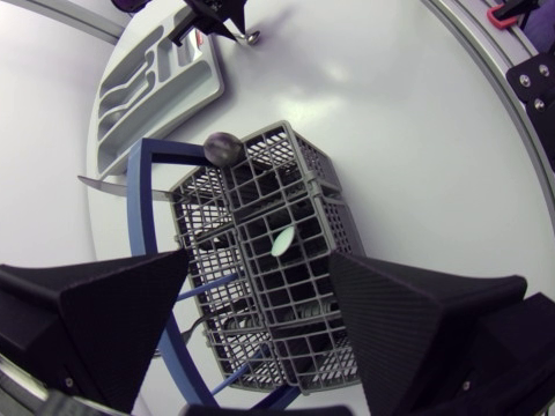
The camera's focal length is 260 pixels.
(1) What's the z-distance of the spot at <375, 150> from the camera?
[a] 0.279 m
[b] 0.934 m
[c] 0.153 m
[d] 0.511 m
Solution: [a] 0.279 m
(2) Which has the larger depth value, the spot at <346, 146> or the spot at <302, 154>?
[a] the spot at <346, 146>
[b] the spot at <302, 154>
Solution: [a] the spot at <346, 146>
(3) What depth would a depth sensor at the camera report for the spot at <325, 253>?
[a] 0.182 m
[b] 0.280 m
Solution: [a] 0.182 m
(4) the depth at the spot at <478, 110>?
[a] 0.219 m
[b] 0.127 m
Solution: [a] 0.219 m
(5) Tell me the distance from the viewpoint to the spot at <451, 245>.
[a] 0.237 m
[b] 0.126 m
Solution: [a] 0.237 m
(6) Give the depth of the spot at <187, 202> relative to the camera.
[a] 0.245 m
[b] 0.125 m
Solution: [a] 0.245 m
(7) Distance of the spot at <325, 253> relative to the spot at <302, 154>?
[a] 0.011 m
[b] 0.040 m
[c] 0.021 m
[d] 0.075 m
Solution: [d] 0.075 m
